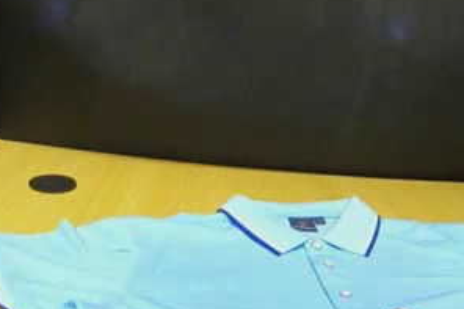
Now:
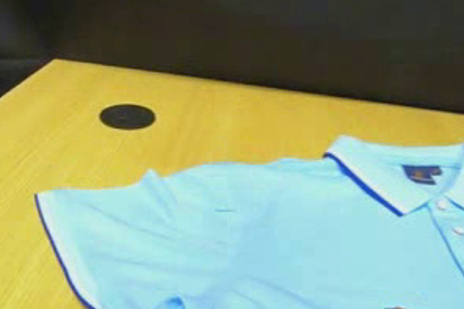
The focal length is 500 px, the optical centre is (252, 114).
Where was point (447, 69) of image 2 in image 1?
[336, 134]
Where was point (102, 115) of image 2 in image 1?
[31, 182]
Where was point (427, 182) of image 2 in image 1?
[309, 230]
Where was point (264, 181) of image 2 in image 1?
[160, 231]
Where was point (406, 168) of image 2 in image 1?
[291, 219]
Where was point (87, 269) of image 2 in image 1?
[10, 291]
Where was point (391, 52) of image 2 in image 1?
[282, 122]
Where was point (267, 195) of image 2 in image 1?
[161, 241]
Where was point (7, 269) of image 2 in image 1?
out of view
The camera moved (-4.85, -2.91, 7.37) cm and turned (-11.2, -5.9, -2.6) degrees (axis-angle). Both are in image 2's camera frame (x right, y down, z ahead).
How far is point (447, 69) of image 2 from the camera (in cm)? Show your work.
Match in image 1: (336, 134)
Lens distortion: too large to triangulate
Depth ≈ 53.0 cm
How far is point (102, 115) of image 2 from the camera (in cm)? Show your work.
Match in image 1: (31, 182)
Lens distortion: too large to triangulate
Depth ≈ 45.2 cm
